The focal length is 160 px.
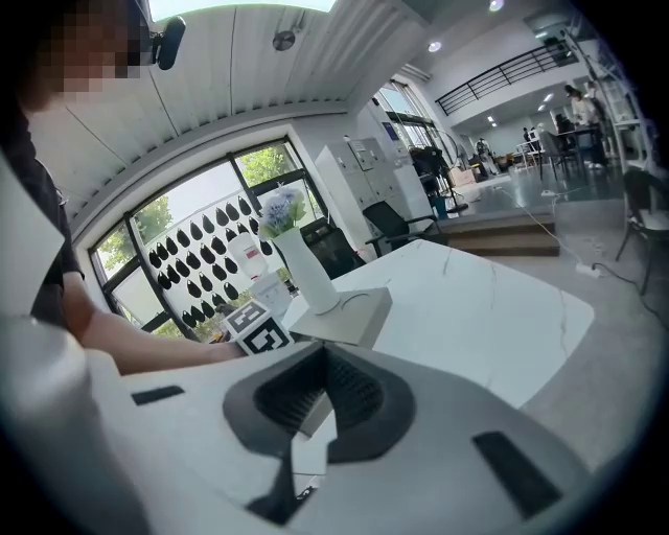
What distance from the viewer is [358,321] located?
321 millimetres

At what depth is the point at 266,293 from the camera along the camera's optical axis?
1.516 meters

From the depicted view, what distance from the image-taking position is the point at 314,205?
236.5 cm

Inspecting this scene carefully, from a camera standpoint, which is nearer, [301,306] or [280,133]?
[301,306]

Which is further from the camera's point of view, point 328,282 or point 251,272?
point 251,272

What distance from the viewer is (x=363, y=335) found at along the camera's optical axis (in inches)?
10.92

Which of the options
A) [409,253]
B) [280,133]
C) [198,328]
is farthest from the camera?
[280,133]

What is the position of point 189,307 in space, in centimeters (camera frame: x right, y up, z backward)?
(-183.0, -53.4, -168.1)

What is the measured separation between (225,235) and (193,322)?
4.149 feet

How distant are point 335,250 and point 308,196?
121.5 cm

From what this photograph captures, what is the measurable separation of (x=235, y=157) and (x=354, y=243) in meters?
2.149

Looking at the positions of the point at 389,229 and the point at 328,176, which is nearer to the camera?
the point at 389,229

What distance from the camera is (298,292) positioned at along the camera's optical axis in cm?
209.4

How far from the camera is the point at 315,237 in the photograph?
1645mm

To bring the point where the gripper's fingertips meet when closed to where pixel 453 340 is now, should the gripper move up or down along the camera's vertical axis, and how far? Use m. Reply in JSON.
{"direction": "down", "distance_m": 0.068}

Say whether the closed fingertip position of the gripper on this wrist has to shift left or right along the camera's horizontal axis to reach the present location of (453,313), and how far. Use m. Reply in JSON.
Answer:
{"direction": "right", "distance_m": 0.252}

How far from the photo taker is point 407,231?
1600 millimetres

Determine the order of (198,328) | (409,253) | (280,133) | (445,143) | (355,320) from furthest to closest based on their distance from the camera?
(445,143)
(280,133)
(198,328)
(409,253)
(355,320)

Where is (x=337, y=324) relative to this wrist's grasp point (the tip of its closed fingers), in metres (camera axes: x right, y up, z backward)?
(0.029, -0.076, -0.241)

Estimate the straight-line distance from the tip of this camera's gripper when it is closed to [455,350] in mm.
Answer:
237

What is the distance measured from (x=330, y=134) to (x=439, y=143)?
4781 mm

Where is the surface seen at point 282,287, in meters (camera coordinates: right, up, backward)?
(-0.459, -0.209, -1.591)

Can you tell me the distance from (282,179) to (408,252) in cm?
212.3

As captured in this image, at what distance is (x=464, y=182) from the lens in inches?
138.10

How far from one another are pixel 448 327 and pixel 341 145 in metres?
2.138

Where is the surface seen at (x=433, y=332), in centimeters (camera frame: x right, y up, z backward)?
(19.4, -12.0, -24.6)

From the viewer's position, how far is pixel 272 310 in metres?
1.550
